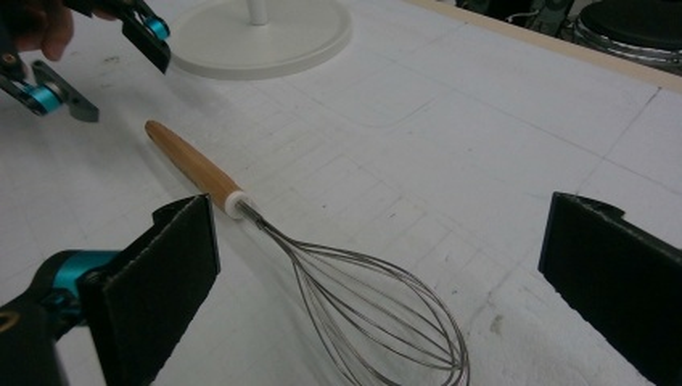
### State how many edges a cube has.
A cube has 12 edges.

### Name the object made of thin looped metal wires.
A whisk

### What distance is the spot near column 188, row 164 from the camera at?
From the viewpoint of this photo, the spot near column 188, row 164 is 23.1 centimetres away.

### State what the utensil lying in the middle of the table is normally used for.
It is used for beating or mixing ingredients such as eggs, cream or batter.

### Please report the distance between the lens and the surface at column 539, row 135.
In camera coordinates, the surface at column 539, row 135 has a depth of 26.5 centimetres.

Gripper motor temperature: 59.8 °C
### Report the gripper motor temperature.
59.8 °C

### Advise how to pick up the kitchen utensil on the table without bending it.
Grip its handle, not the wires

### Can you tell me which is farther away, the surface at column 237, row 60 or the surface at column 534, row 357?
Measured from the camera, the farther of the surface at column 237, row 60 and the surface at column 534, row 357 is the surface at column 237, row 60.

